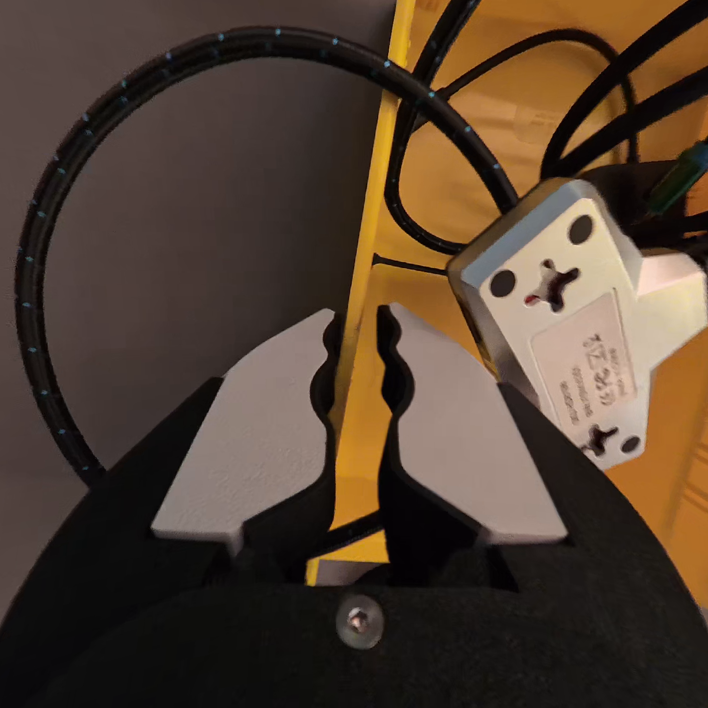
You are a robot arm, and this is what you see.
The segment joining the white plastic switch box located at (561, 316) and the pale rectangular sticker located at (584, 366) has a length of 0.7 inches.
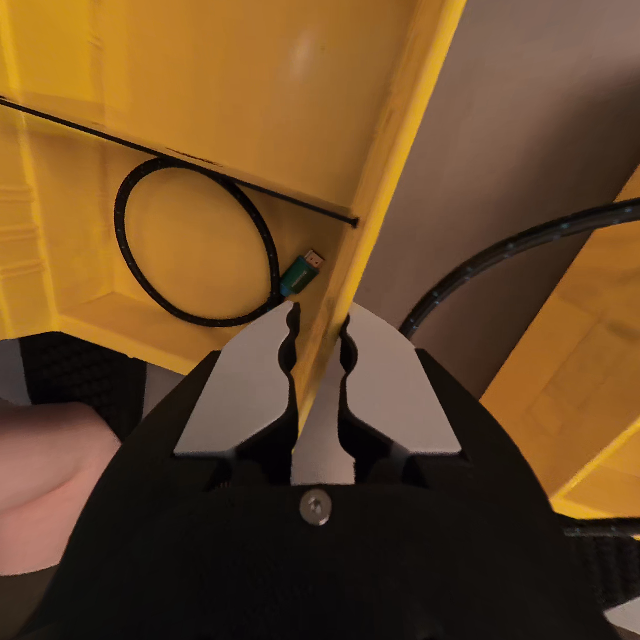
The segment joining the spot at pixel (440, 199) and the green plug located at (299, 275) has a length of 4.2 inches.
